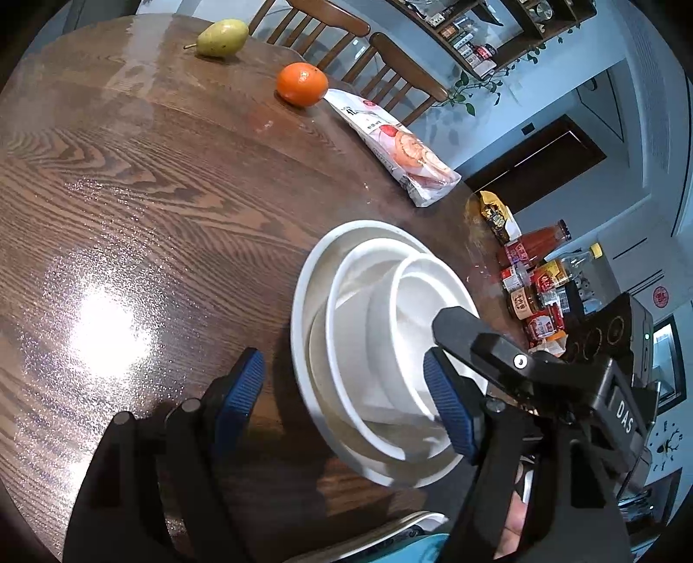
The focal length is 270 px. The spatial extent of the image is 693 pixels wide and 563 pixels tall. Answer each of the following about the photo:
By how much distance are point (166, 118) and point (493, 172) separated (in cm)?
359.4

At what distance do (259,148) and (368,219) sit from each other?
0.117 meters

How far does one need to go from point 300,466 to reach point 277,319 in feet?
0.265

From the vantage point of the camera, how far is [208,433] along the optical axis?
63mm

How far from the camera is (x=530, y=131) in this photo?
2279 mm

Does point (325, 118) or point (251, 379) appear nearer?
point (251, 379)

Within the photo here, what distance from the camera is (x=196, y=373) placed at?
0.101m

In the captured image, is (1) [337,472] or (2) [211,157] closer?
(1) [337,472]

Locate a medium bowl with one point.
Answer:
(359, 277)

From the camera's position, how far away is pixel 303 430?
0.399 feet

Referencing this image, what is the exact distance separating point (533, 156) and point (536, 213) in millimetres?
941

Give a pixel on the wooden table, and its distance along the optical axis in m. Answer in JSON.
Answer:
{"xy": [129, 195], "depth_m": 0.105}

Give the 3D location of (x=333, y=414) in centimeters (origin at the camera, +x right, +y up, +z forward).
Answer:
(-0.5, -4.7, 8.7)

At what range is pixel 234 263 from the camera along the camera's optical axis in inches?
5.39

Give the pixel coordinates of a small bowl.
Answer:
(415,295)

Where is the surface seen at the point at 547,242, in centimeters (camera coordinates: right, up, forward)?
(40.4, 8.1, 42.2)

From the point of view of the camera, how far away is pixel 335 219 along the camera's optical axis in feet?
0.683

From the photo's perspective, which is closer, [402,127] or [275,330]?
[275,330]

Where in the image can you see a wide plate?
(318, 295)

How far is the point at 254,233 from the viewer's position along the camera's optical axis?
0.153 metres

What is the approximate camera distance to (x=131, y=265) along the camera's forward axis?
0.097 metres

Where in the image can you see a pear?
(221, 37)

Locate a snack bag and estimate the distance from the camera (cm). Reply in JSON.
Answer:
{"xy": [399, 147], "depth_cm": 27.9}
